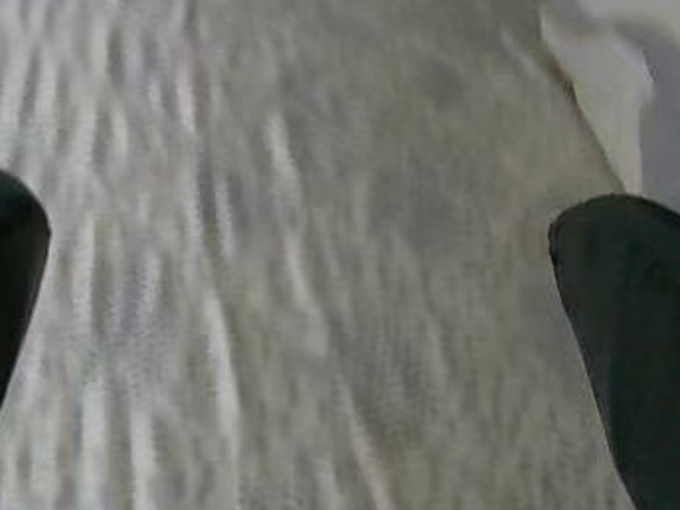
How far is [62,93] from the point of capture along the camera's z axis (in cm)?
61.0

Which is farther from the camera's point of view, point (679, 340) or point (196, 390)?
point (196, 390)

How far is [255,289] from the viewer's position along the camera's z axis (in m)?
0.521

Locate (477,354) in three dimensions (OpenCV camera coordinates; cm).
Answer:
(8.4, 6.1, 53.3)

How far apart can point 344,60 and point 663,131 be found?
0.890 feet

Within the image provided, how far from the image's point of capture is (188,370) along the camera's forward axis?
1.532 ft

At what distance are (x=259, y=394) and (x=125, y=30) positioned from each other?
15.20 inches

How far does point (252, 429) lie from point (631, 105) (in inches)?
16.43

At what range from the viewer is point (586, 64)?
2.375 feet

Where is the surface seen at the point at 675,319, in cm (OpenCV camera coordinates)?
(3.2, 0.6, 8.5)

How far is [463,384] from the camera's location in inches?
20.21

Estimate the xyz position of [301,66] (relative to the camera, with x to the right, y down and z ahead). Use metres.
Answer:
(-0.035, -0.170, 0.715)

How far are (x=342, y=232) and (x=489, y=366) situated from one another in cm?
13.3

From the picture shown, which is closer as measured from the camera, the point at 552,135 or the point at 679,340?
the point at 679,340

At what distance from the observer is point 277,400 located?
1.539 ft

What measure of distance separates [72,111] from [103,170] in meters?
0.073

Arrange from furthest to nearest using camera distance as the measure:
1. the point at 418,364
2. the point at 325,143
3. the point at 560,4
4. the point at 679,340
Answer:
the point at 560,4 > the point at 325,143 > the point at 418,364 > the point at 679,340

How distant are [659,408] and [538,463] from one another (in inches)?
16.51

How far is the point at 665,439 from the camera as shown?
88mm

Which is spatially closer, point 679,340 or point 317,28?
point 679,340

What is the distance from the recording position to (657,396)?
9.0 centimetres

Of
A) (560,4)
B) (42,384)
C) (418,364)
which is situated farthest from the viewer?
(560,4)

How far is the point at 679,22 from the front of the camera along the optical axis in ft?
2.171
